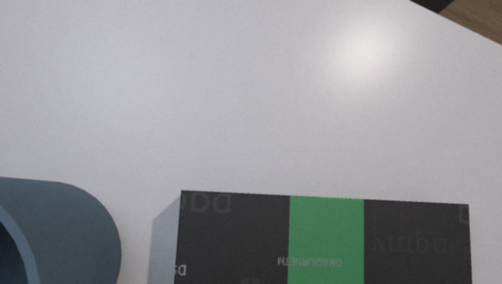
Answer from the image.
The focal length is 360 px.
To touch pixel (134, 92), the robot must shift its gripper 6.7 cm to the left, 6.2 cm up and 8.5 cm forward.
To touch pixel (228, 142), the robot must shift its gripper 1.4 cm to the left, 3.3 cm up and 7.9 cm forward.
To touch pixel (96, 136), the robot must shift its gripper 8.6 cm to the left, 3.9 cm up and 7.2 cm forward.
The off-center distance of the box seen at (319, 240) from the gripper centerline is 3.4 cm to the right.
